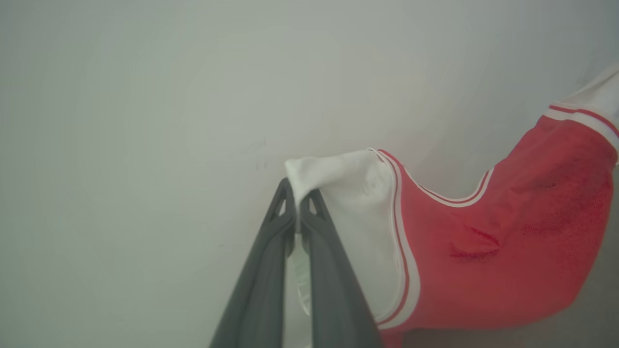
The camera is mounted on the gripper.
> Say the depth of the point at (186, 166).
roughly 0.313m
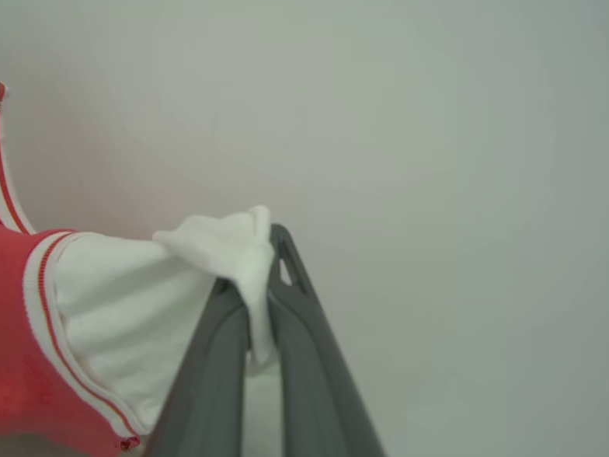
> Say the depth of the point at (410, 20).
roughly 0.264m
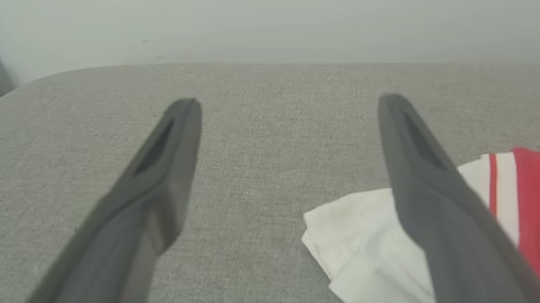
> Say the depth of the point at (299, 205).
roughly 0.276m
